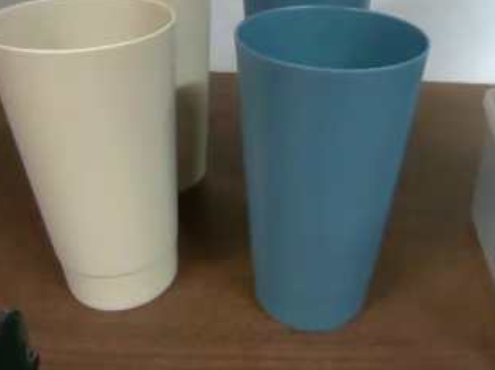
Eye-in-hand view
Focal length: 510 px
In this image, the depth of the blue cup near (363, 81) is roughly 8 in.
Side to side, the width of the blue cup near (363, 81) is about 3 in.
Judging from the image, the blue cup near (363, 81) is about 7 in long.
